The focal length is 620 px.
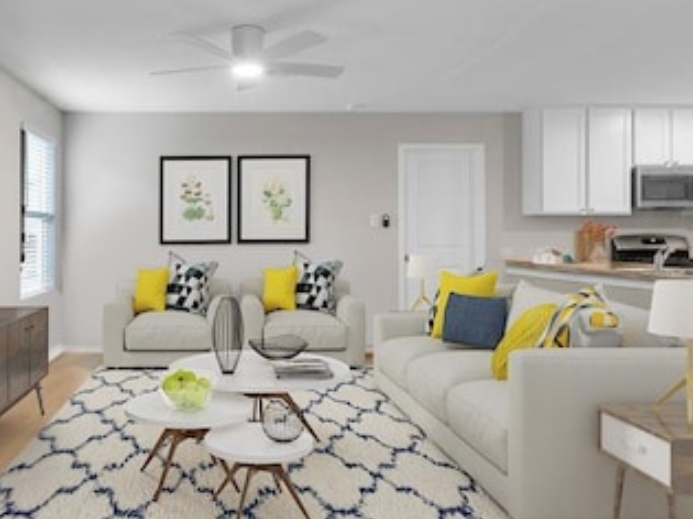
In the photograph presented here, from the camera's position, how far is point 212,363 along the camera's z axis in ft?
11.5

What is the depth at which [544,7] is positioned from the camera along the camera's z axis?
3.49 meters

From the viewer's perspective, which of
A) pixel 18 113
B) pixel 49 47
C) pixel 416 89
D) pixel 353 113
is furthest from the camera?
pixel 353 113

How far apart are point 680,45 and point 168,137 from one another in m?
4.28

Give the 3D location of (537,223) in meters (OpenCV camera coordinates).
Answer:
(1.91, -0.40, 6.79)

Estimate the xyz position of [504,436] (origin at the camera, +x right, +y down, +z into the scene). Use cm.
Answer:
(64, 73, 281)

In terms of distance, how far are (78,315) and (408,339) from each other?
342 centimetres

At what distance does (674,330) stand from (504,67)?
2.83m

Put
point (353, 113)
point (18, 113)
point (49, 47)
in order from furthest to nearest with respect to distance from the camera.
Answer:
point (353, 113)
point (18, 113)
point (49, 47)

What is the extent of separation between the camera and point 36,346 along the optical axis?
12.1 ft

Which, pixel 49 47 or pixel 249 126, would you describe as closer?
pixel 49 47

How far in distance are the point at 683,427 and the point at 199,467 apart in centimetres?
210

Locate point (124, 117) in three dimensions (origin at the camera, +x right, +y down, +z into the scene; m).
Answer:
(-2.26, -1.44, 5.90)

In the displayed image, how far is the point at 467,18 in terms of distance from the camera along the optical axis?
3610 millimetres

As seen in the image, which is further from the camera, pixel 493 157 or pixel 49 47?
pixel 493 157

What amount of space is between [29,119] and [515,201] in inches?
189

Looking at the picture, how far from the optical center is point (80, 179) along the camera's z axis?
584cm

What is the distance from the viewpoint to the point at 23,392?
11.2 ft

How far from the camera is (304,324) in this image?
535cm

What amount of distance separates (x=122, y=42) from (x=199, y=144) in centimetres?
242

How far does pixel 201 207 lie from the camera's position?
609 cm

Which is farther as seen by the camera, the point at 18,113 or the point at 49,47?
the point at 18,113

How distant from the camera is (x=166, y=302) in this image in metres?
5.45
